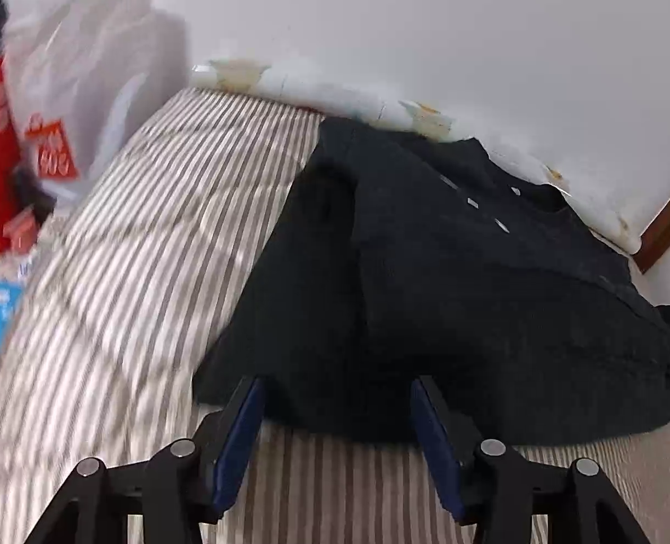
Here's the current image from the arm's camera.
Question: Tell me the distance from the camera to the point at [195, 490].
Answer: Roughly 6.2 cm.

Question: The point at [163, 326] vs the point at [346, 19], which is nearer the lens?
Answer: The point at [163, 326].

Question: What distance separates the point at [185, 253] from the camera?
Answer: Roughly 19.9 cm.

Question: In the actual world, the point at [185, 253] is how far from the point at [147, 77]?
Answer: Roughly 29.2 cm.

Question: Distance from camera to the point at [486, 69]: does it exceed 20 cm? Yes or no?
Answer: Yes.

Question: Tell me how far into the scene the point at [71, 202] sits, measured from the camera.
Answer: Roughly 34.8 cm.

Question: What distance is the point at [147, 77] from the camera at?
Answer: Roughly 31.9 cm.

